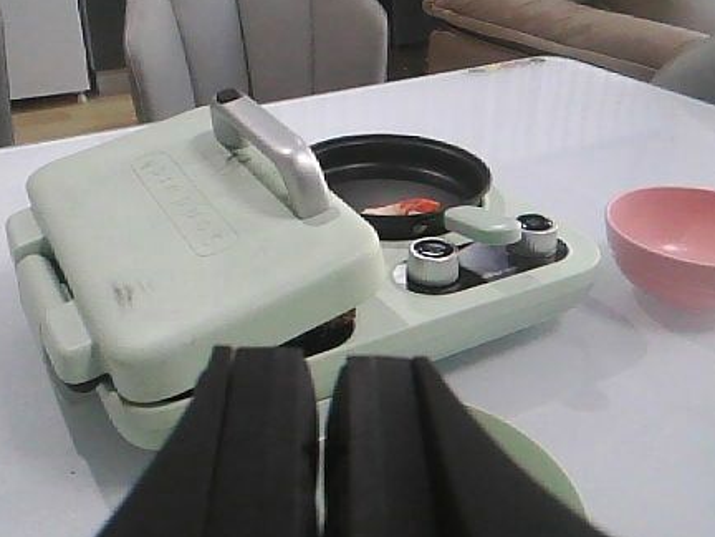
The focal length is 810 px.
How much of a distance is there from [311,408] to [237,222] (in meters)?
0.393

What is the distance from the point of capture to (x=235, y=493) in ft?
0.275

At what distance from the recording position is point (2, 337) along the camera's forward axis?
0.579 m

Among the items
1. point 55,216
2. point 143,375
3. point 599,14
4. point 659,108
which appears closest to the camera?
point 143,375

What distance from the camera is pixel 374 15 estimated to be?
1421 millimetres

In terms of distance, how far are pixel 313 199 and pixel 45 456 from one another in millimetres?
216

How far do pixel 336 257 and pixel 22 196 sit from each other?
17.98 inches

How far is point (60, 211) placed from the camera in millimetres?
531

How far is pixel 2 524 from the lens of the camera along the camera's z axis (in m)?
0.433

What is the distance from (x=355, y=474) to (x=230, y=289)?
0.357m

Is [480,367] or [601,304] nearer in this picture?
[480,367]

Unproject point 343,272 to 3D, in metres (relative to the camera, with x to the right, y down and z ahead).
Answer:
(-0.008, 0.002, 0.450)

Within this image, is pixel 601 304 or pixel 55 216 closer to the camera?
pixel 55 216

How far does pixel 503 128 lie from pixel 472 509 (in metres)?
0.909

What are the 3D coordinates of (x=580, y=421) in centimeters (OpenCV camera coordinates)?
(13.6, 9.3, 51.2)

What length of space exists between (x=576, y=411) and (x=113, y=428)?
0.286 metres

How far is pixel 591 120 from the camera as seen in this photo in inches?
38.55

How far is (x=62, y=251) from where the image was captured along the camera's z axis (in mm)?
500

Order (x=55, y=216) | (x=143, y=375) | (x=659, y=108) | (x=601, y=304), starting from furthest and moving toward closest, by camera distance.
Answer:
(x=659, y=108), (x=601, y=304), (x=55, y=216), (x=143, y=375)

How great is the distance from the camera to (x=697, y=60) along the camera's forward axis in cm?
107.6

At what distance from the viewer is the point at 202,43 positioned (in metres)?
1.410

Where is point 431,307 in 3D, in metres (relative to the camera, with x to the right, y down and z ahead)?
(0.046, 0.024, 0.512)

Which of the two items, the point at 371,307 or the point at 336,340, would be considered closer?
the point at 336,340
